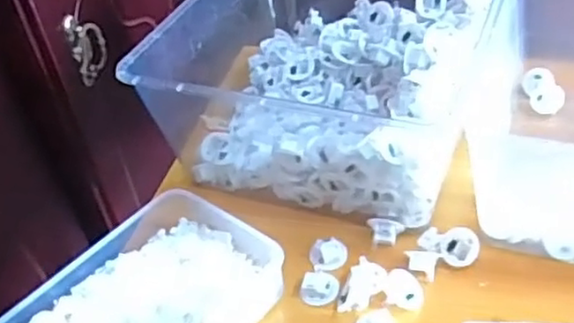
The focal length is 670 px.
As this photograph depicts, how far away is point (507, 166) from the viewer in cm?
63.1

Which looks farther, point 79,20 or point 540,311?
point 79,20

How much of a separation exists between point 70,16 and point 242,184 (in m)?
0.289

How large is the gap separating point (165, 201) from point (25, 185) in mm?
225

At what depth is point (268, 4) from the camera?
77.7 centimetres

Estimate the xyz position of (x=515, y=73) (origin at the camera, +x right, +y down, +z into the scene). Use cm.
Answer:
(24.4, -9.4, 69.7)

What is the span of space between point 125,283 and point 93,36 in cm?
33.0

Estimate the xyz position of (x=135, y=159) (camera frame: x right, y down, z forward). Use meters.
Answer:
(-0.207, -0.003, 0.924)

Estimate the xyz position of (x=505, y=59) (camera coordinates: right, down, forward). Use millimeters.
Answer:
(226, -105, 674)

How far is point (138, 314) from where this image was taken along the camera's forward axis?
55.7 cm

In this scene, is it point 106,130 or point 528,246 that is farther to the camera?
point 106,130

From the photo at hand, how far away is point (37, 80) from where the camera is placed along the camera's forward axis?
0.730 metres

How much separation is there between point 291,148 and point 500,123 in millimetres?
241

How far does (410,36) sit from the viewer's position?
65.7 centimetres

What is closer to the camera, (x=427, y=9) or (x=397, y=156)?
(x=397, y=156)

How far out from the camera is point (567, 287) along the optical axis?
54.2cm

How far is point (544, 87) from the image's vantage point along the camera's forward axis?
681 mm

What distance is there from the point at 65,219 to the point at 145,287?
285 millimetres

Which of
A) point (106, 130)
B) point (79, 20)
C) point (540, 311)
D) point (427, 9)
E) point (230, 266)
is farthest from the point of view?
point (106, 130)

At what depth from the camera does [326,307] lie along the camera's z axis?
551mm

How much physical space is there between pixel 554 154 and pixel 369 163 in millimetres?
212

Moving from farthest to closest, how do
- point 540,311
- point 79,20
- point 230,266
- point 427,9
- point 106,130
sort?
point 106,130
point 79,20
point 427,9
point 230,266
point 540,311

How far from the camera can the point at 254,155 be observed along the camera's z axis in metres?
0.626
